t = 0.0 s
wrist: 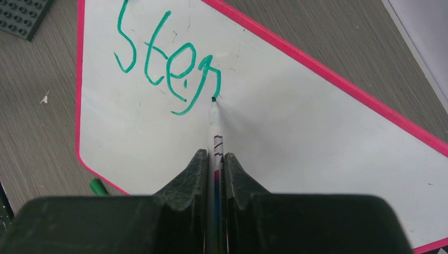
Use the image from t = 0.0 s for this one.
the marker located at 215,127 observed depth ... 0.15 m.
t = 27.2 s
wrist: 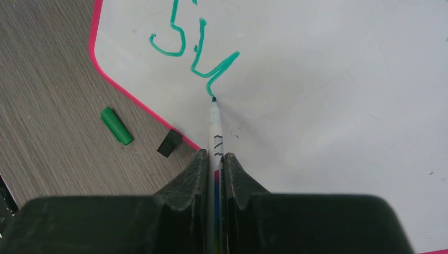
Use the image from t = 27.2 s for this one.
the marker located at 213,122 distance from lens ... 0.16 m.
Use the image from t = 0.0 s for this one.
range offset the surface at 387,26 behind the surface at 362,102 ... 0.27 m.
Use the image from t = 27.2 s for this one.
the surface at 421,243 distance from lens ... 0.18 m.
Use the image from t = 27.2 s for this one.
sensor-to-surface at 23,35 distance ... 0.23 m.
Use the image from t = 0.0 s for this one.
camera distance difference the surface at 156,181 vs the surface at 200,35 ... 0.11 m.
